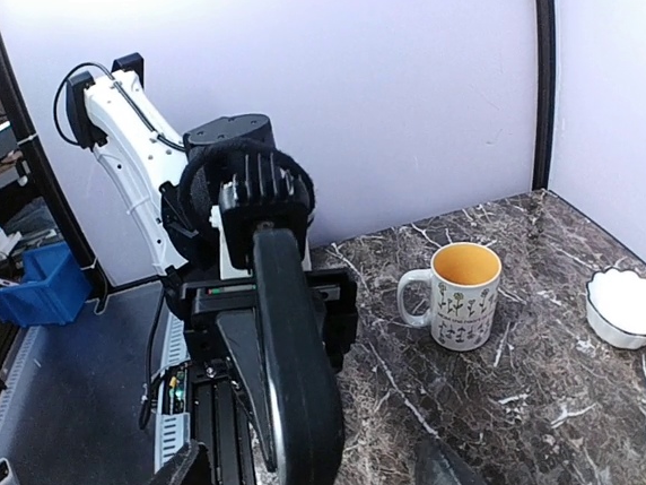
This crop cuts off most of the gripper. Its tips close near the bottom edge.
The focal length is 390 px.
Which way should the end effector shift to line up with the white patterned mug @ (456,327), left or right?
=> The answer is right.
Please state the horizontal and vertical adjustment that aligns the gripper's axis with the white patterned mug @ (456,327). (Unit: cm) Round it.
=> Go 18 cm to the right and 17 cm down.
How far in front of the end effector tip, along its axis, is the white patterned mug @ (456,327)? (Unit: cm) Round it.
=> I'd say 31 cm.
